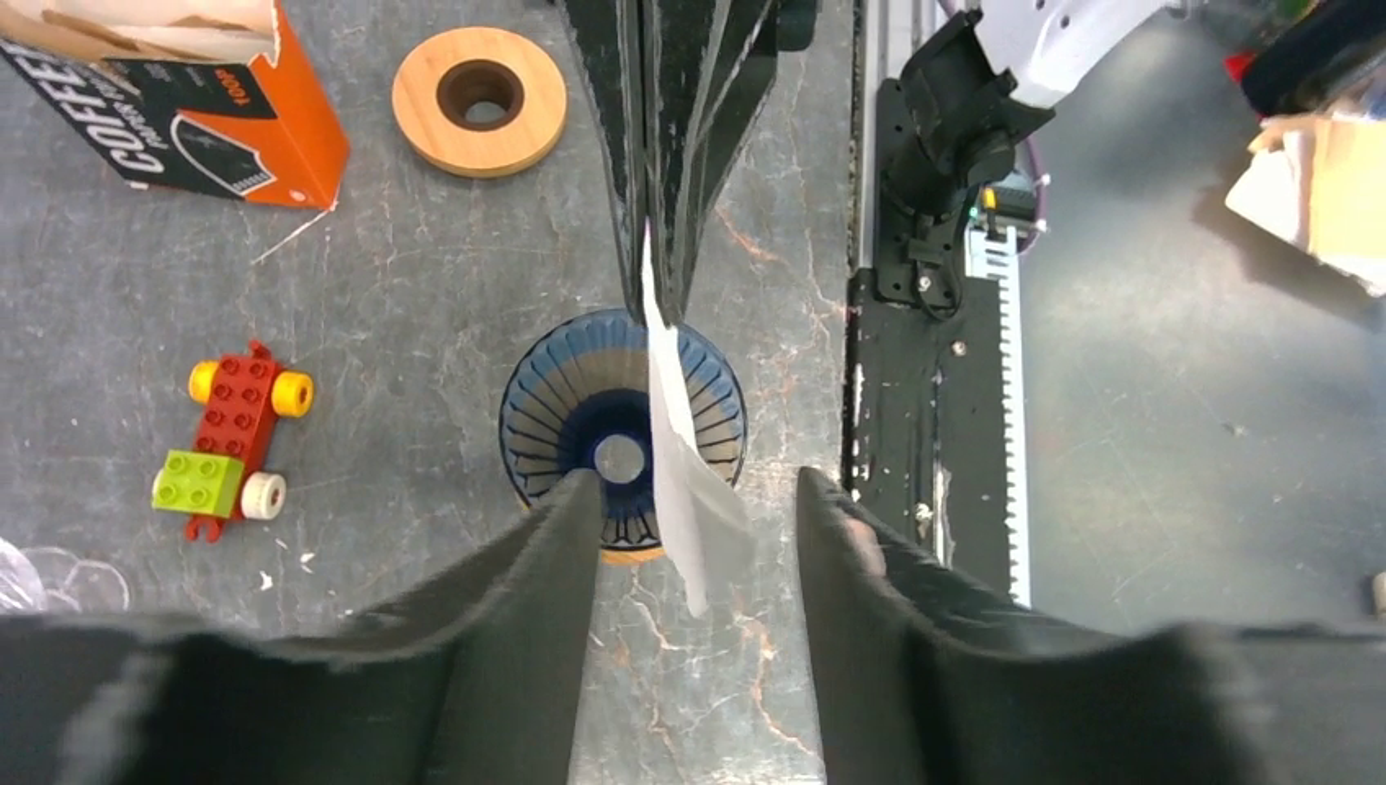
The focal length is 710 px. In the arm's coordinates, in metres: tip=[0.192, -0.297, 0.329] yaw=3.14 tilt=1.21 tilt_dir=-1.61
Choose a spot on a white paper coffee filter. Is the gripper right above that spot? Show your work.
White paper coffee filter: pixel (687, 475)
Spot straight below the gripper: (694, 482)
Offset right in the image ≈ -0.002 m
Offset up in the image ≈ 0.001 m
Image right, in the arm's axes = (cos(yaw), sin(yaw)) = (cos(3.14), sin(3.14)) = (-1.000, 0.002)
Image up, in the arm's axes = (-sin(yaw), cos(yaw)) = (-0.002, -1.000)
Move = offset right × image right + offset up × image up = -0.002 × (-1.000, 0.002) + 0.001 × (-0.002, -1.000) = (0.002, -0.001) m
Target = tip + move = (0.192, -0.297) + (0.002, -0.001) = (0.194, -0.298) m
Length of the move = √(0.002² + (-0.001)²) = 0.002 m
Lined up (within 0.02 m)? 0.002 < 0.02, so yes
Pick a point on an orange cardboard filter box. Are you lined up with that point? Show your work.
Orange cardboard filter box: pixel (180, 107)
Spot straight below the gripper: (694, 482)
Offset right in the image ≈ -0.269 m
Offset up in the image ≈ 0.249 m
Image right, in the arm's axes = (cos(yaw), sin(yaw)) = (cos(3.14), sin(3.14)) = (-1.000, 0.002)
Image up, in the arm's axes = (-sin(yaw), cos(yaw)) = (-0.002, -1.000)
Move = offset right × image right + offset up × image up = -0.269 × (-1.000, 0.002) + 0.249 × (-0.002, -1.000) = (0.269, -0.250) m
Target = tip + move = (0.192, -0.297) + (0.269, -0.250) = (0.461, -0.547) m
Length of the move = √(0.269² + (-0.250)²) = 0.367 m
Lined up (within 0.02 m)? 0.367 ≥ 0.02, so no
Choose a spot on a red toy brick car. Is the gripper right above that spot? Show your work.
Red toy brick car: pixel (229, 434)
Spot straight below the gripper: (694, 482)
Offset right in the image ≈ -0.248 m
Offset up in the image ≈ 0.081 m
Image right, in the arm's axes = (cos(yaw), sin(yaw)) = (cos(3.14), sin(3.14)) = (-1.000, 0.002)
Image up, in the arm's axes = (-sin(yaw), cos(yaw)) = (-0.002, -1.000)
Move = offset right × image right + offset up × image up = -0.248 × (-1.000, 0.002) + 0.081 × (-0.002, -1.000) = (0.248, -0.081) m
Target = tip + move = (0.192, -0.297) + (0.248, -0.081) = (0.440, -0.378) m
Length of the move = √(0.248² + (-0.081)²) = 0.261 m
Lined up (within 0.02 m)? 0.261 ≥ 0.02, so no
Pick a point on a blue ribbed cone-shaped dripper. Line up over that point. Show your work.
Blue ribbed cone-shaped dripper: pixel (564, 409)
Spot straight below the gripper: (694, 482)
Offset right in the image ≈ -0.043 m
Offset up in the image ≈ 0.062 m
Image right, in the arm's axes = (cos(yaw), sin(yaw)) = (cos(3.14), sin(3.14)) = (-1.000, 0.002)
Image up, in the arm's axes = (-sin(yaw), cos(yaw)) = (-0.002, -1.000)
Move = offset right × image right + offset up × image up = -0.043 × (-1.000, 0.002) + 0.062 × (-0.002, -1.000) = (0.043, -0.062) m
Target = tip + move = (0.192, -0.297) + (0.043, -0.062) = (0.235, -0.359) m
Length of the move = √(0.043² + (-0.062)²) = 0.075 m
Already lined up (within 0.02 m)? 0.075 ≥ 0.02, so no
